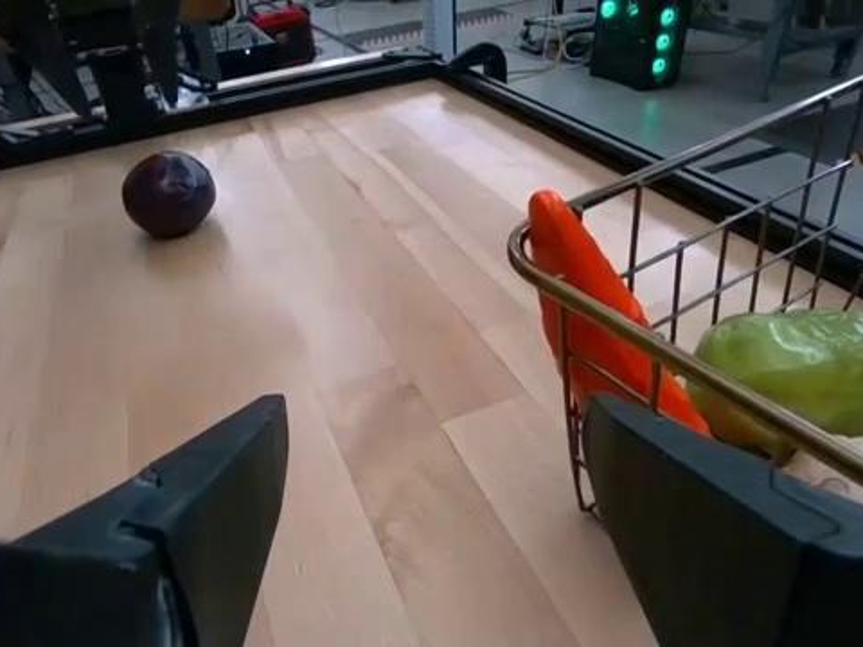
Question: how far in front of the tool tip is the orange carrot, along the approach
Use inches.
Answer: ~2.1 in

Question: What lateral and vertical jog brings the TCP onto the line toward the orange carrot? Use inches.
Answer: Right 1.6 in and up 0.7 in

